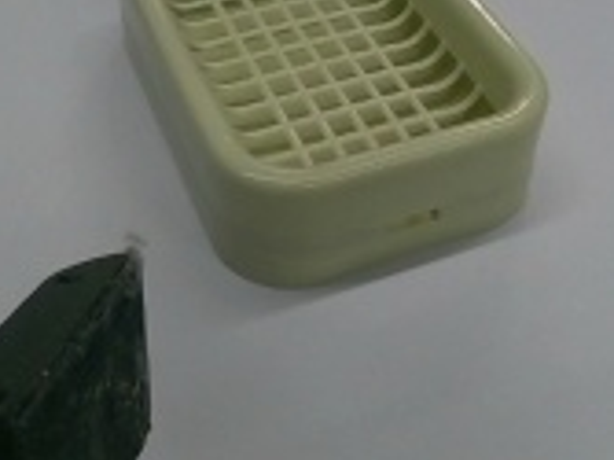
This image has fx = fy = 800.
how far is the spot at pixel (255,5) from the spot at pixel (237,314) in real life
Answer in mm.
103 mm
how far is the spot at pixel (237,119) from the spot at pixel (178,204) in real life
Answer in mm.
26 mm
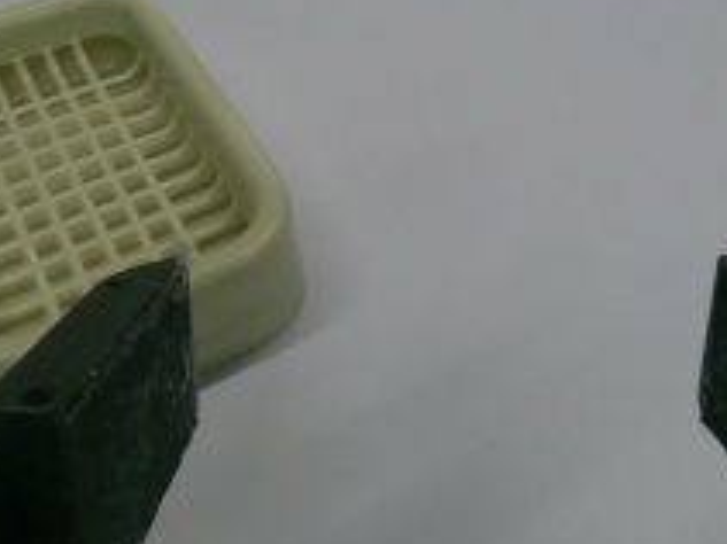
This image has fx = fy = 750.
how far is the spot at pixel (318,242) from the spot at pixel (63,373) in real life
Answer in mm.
138 mm
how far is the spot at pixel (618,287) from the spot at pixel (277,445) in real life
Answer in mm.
99 mm
